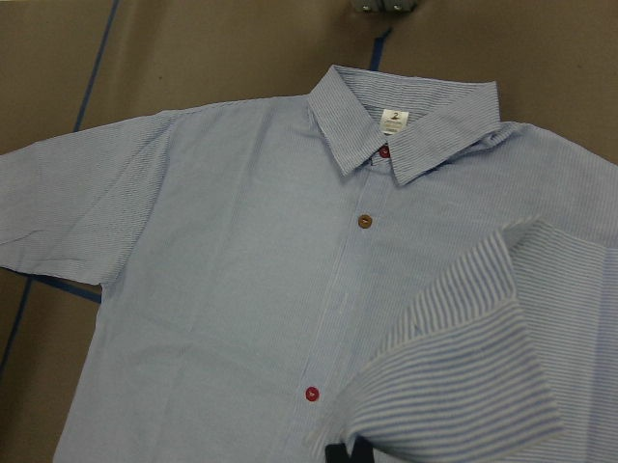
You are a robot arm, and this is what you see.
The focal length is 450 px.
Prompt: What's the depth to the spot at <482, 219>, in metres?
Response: about 0.391 metres

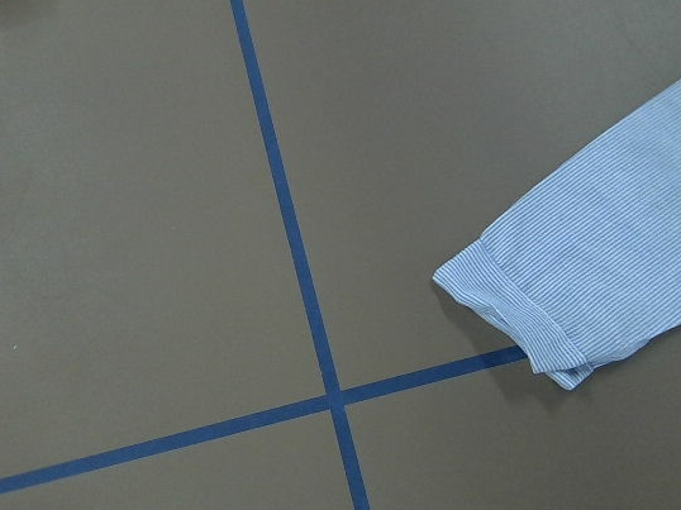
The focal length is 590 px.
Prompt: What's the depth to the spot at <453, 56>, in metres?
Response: about 0.458 metres

